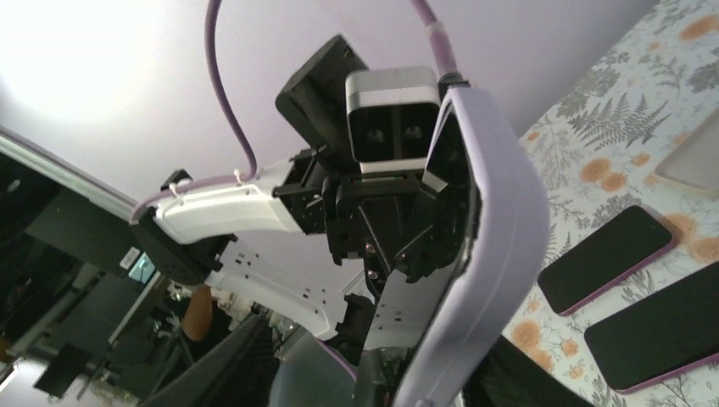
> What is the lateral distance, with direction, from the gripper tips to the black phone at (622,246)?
Right 28 centimetres.
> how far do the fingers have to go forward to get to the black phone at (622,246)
28 centimetres.
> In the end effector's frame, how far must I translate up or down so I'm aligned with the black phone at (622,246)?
Down 14 centimetres.
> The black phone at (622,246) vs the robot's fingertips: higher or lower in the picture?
Higher.
